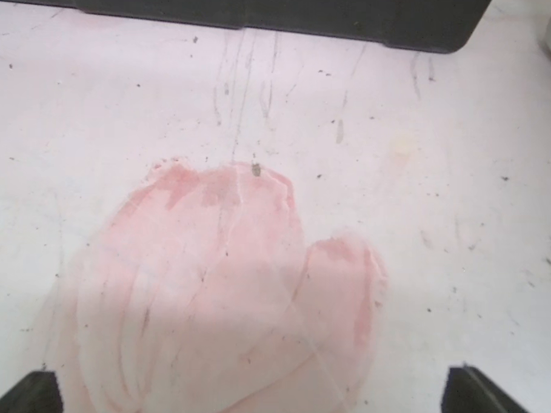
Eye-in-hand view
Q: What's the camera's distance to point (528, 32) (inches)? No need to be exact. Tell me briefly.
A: Along the camera's viewing axis, point (528, 32) is 9 in out.
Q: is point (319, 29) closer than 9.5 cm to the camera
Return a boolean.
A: false
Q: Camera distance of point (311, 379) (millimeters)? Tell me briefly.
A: The camera sees point (311, 379) at a depth of 143 mm.
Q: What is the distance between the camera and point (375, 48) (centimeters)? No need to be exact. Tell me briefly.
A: The range from the camera to point (375, 48) is 22 cm.
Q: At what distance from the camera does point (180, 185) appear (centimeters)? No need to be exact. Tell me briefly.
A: The range from the camera to point (180, 185) is 17 cm.
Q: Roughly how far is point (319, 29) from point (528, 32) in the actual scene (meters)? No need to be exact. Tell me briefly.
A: Going straight from point (319, 29) to point (528, 32) covers 0.12 m.
